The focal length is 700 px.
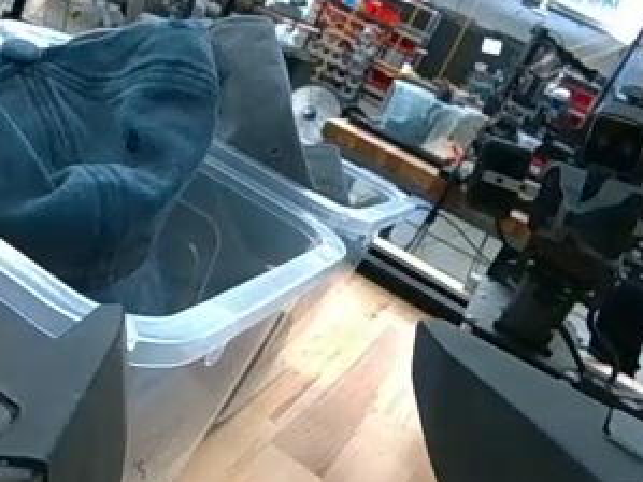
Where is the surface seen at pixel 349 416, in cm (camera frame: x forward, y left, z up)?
(49.2, -1.7, -12.2)

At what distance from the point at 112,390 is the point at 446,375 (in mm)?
42

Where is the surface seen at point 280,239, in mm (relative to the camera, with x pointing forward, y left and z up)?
(344, 21, 1)

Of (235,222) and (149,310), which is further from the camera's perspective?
(235,222)

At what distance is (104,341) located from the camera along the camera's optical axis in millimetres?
83

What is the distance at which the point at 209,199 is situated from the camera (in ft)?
1.160

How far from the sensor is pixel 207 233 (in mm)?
357

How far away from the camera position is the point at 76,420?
2.64 inches

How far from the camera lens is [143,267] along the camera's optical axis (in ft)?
0.922

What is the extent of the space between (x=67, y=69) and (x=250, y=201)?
10.6cm

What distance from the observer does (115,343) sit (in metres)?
0.084

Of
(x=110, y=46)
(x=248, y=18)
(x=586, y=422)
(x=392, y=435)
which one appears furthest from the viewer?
(x=392, y=435)

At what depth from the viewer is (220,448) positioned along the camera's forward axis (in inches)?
15.50

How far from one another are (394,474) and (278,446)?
8.3 centimetres

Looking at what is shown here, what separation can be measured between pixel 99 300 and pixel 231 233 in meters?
0.101

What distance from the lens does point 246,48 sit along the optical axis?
0.364 meters

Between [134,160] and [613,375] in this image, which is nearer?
[134,160]

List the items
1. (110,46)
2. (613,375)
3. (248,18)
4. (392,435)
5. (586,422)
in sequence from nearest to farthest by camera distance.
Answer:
1. (586,422)
2. (110,46)
3. (248,18)
4. (392,435)
5. (613,375)

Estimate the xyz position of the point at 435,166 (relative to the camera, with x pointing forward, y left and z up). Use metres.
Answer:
(1.950, -0.303, 0.204)

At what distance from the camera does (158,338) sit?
0.605 feet

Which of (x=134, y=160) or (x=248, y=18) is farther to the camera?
(x=248, y=18)

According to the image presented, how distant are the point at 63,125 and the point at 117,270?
6.9cm

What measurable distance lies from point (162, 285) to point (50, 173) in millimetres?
75
